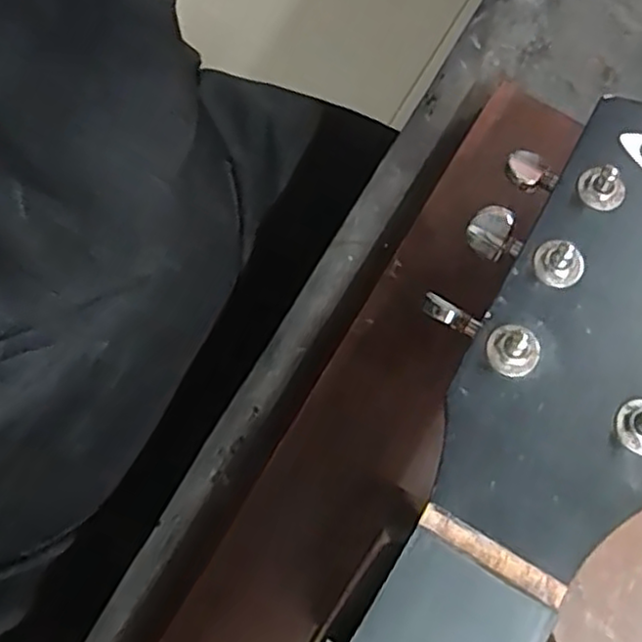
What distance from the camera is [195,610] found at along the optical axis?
0.941 feet

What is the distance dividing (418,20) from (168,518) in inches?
47.59

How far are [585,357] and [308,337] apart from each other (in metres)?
0.152

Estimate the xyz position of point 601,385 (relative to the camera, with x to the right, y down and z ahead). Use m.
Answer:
(0.083, 0.019, 0.198)

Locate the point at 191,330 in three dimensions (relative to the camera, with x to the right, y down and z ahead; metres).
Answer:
(-0.071, 0.004, 0.423)

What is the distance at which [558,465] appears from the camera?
19.0 centimetres

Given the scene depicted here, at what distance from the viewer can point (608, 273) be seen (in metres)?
0.210

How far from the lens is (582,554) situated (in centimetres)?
18.3

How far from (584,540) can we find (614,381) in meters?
0.047

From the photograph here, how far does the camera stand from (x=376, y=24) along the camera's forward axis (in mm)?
1356

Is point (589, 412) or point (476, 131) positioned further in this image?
point (476, 131)

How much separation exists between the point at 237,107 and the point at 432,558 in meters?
0.396

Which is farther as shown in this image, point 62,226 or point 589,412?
point 62,226

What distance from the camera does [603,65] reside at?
315mm

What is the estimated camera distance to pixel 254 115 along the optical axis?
1.647 feet

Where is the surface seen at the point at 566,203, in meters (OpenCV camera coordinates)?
(0.082, -0.039, 0.221)

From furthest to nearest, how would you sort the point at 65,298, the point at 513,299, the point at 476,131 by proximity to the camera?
the point at 476,131 → the point at 65,298 → the point at 513,299

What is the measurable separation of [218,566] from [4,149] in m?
0.174

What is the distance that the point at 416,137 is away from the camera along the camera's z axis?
0.334 meters

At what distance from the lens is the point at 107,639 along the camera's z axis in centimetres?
33.0

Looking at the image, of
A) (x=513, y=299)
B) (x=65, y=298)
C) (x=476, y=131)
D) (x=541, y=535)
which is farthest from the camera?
(x=476, y=131)

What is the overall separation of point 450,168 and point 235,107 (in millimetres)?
252
